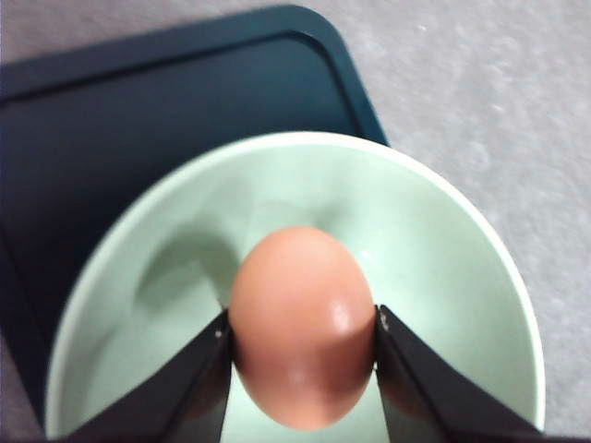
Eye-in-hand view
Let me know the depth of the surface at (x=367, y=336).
Close to 0.108 m.
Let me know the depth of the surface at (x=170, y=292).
Close to 0.139 m.
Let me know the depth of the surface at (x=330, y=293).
Close to 0.103 m.
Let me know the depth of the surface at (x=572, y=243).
Close to 0.227 m.
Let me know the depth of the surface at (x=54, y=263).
Close to 0.148 m.
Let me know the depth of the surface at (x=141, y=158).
Close to 0.163 m.
